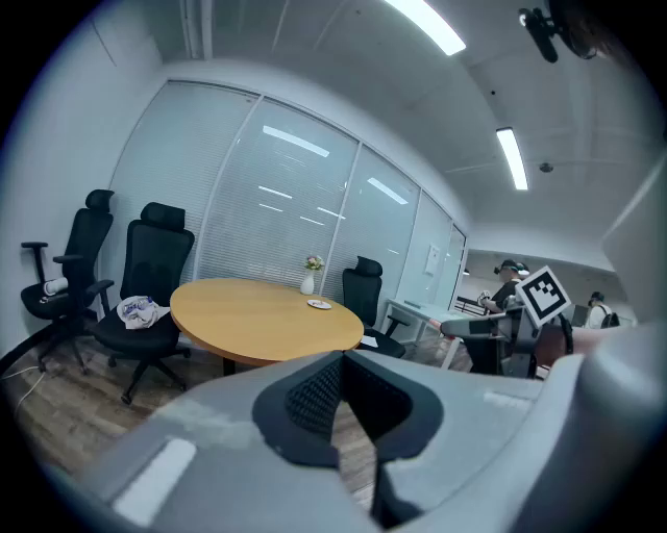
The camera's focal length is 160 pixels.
Q: Give me the depth of point column 300, row 183.
Options: 1.25 m | 0.82 m
A: 1.25 m
Q: Give the depth of point column 251, row 354 relative to the camera.
Options: 0.36 m | 0.21 m
A: 0.36 m
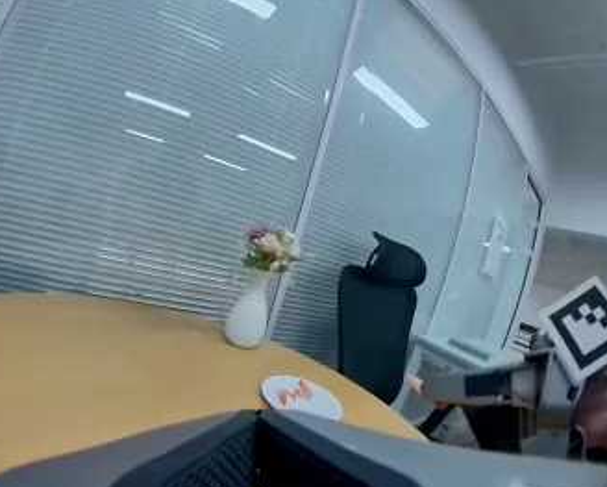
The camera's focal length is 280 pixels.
Q: Give me the depth of point column 139, row 430.
Options: 0.26 m | 0.53 m
A: 0.26 m
Q: Give the depth of point column 250, row 112 relative to the camera.
Options: 0.37 m | 0.56 m | 0.84 m
A: 0.84 m
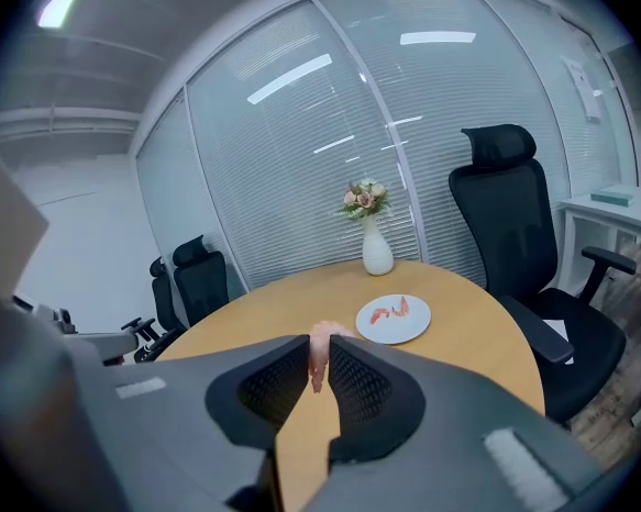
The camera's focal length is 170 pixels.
Q: Give me the depth of point column 344, row 140.
Options: 1.33 m | 2.76 m | 0.31 m | 0.64 m
A: 0.64 m
Q: Give the depth of point column 444, row 309 relative to the camera.
Options: 0.17 m | 0.10 m | 0.28 m | 0.47 m
A: 0.28 m
